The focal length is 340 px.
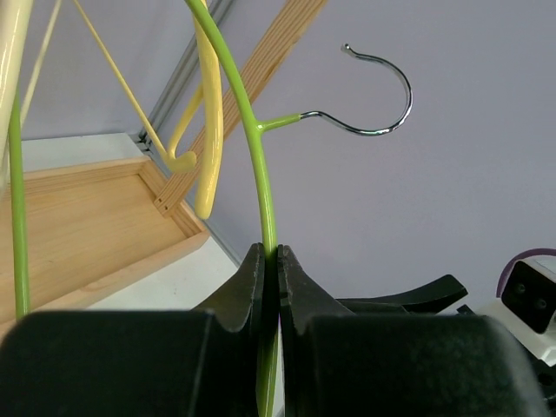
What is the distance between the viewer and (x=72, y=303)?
471mm

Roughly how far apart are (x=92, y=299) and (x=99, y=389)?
56.8 centimetres

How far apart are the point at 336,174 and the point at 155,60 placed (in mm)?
456

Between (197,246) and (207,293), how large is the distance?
10.2 cm

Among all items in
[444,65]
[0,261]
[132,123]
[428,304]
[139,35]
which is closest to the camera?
[428,304]

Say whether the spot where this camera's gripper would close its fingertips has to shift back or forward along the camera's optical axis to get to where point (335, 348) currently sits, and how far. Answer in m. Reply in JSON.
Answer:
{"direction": "back", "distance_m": 0.115}

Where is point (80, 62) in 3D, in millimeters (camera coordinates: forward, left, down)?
(594, 353, -266)

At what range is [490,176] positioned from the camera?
58.0 cm

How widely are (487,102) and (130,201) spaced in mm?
692

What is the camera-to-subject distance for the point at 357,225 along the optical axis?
2.341ft

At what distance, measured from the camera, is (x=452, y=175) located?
0.607 metres

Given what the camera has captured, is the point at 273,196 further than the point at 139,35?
Yes

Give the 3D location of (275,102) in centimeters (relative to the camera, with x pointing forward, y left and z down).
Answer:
(72.2, 0.7, -23.4)

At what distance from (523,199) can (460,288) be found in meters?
0.410

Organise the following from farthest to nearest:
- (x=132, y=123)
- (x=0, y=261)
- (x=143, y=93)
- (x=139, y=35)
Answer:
1. (x=132, y=123)
2. (x=143, y=93)
3. (x=139, y=35)
4. (x=0, y=261)

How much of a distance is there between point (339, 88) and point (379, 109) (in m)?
0.088

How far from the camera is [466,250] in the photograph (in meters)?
0.631

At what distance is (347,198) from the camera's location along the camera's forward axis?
707mm

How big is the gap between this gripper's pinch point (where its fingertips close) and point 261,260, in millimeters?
26

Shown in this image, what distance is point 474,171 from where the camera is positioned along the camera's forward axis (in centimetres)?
58.9

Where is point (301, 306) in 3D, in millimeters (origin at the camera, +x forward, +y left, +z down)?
(82, -5, 23)

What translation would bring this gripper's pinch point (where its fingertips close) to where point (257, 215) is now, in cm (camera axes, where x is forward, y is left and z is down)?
(67.1, 5.0, -1.1)

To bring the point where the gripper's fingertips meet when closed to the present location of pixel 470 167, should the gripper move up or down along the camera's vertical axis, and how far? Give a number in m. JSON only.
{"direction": "up", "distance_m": 0.097}

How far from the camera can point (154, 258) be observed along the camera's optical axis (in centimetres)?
60.0

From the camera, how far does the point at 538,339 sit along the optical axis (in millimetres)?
237

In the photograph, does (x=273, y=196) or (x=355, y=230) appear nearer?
(x=355, y=230)
